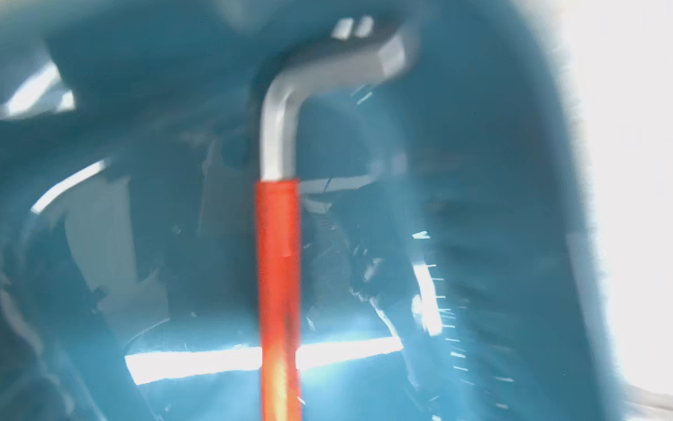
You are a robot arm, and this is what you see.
Query: What's the z-distance of the spot at pixel (x=313, y=396) from the camera?
Result: 5.8 inches
Query: What's the depth to the spot at pixel (x=596, y=78)?
Result: 6.1 inches
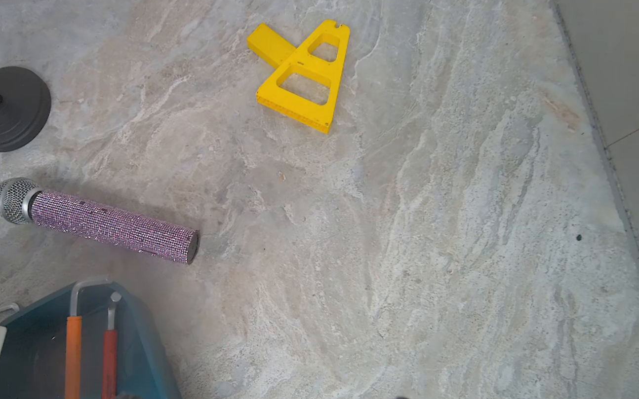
Query: What's the z-distance of the spot at pixel (x=260, y=303) from the camera?
Result: 14.2 inches
Query: What's the depth to the spot at pixel (x=456, y=250)?
Result: 15.1 inches
